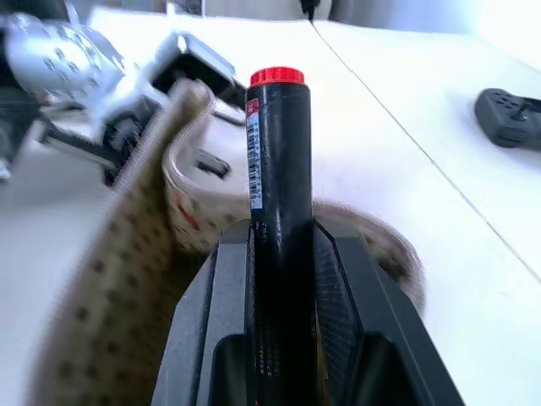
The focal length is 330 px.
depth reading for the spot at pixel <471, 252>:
29.1 centimeters
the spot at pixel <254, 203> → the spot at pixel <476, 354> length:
22.9 centimeters
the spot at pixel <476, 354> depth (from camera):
23.1 centimeters
